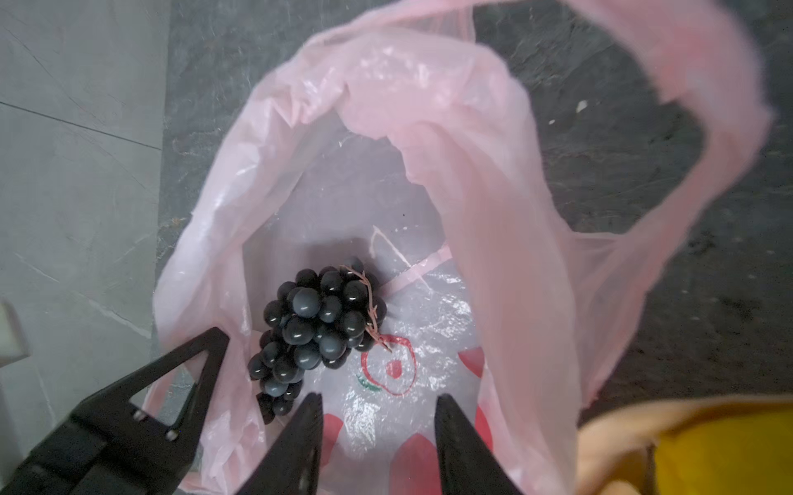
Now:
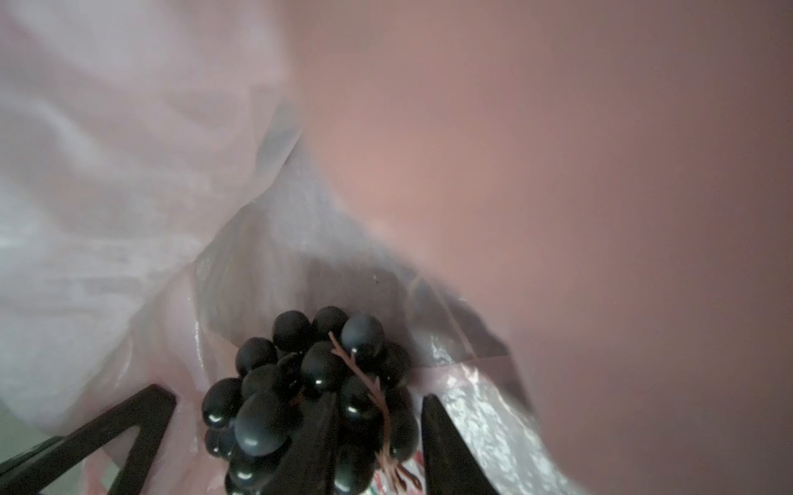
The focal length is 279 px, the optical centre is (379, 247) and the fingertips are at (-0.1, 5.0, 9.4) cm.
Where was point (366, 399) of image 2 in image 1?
[358, 291]
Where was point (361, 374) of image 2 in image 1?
[359, 275]
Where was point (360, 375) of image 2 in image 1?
[358, 276]
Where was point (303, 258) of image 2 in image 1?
[305, 245]
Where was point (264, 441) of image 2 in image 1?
[310, 307]
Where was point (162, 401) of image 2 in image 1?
[222, 336]
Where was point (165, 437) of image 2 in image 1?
[225, 356]
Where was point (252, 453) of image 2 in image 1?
[303, 315]
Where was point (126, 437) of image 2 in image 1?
[200, 357]
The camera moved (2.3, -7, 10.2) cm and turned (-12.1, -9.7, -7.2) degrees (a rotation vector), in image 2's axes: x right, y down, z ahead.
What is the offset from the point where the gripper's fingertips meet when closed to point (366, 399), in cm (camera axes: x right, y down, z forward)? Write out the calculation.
Same point in image 1: (358, 291)
Lens distortion: small
Without the rotation = (358, 291) rotated by (12.1, 9.7, 7.2) degrees = (404, 232)
Disparity in y = 232 - 399 = -167 px
Pixels from centre = 232 - 247 = -15 px
Depth = (focal length × move down - pixels from centre × move ahead) / disparity = (279 × (-7) - (-15) × 10.2) / (-167) = (-1953 - (-153)) / (-167) = -1800 / (-167) = 10.8 cm
Right of the camera ≈ -0.5 cm
Down from the camera ≈ 5.5 cm
Offset = (right, down, depth) - fingertips = (-0.5, 5.5, 10.8) - (-0.1, 5.0, 9.4) = (-0.4, 0.5, 1.4) cm
If I closed now, would that point be between the fingertips? maybe
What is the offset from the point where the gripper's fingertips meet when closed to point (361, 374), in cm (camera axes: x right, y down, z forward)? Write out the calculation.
Same point in image 1: (359, 275)
Lens distortion: small
Without the rotation = (359, 275) rotated by (12.1, 9.7, 7.2) degrees = (407, 216)
Disparity in y = 216 - 374 = -158 px
Pixels from centre = 216 - 247 = -31 px
Depth = (focal length × move down - pixels from centre × move ahead) / disparity = (279 × (-7) - (-31) × 10.2) / (-158) = (-1953 - (-316.2)) / (-158) = -1636.8 / (-158) = 10.4 cm
Right of the camera ≈ -0.7 cm
Down from the camera ≈ 4.4 cm
Offset = (right, down, depth) - fingertips = (-0.7, 4.4, 10.4) - (-0.1, 5.0, 9.4) = (-0.6, -0.6, 1.0) cm
If I closed now, would that point be between the fingertips? maybe
